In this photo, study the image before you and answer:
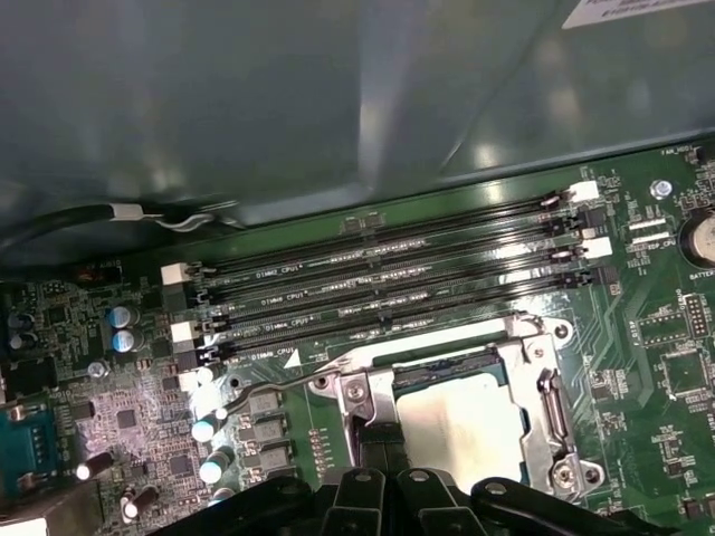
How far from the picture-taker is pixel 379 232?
0.170 m

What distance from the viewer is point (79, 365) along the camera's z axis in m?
0.168

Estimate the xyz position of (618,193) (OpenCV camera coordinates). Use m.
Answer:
(0.104, -0.031, 0.174)

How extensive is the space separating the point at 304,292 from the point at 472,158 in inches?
3.02

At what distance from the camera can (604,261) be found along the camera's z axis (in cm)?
16.0

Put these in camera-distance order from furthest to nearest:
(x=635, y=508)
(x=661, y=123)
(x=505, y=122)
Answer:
1. (x=635, y=508)
2. (x=661, y=123)
3. (x=505, y=122)

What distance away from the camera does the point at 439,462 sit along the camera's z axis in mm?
163

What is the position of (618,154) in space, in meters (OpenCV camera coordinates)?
(0.105, -0.047, 0.175)

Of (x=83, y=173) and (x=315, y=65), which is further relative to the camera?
(x=83, y=173)

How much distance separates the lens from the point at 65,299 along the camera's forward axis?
0.168 meters

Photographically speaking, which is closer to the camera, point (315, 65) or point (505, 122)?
point (315, 65)

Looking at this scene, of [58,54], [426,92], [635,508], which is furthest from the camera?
[635,508]

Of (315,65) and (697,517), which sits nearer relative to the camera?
(315,65)

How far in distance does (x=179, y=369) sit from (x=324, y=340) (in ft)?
0.172

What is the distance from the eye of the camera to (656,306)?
17.2 cm

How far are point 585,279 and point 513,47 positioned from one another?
11.5 centimetres

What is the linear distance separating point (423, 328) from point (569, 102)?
0.300 ft

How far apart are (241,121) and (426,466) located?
13.6cm

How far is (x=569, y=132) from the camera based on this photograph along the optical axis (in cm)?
13.6

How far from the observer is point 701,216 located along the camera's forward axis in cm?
17.0

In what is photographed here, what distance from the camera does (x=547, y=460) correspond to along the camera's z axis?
16.2 centimetres

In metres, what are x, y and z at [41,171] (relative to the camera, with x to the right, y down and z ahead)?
(-0.066, -0.021, 0.093)
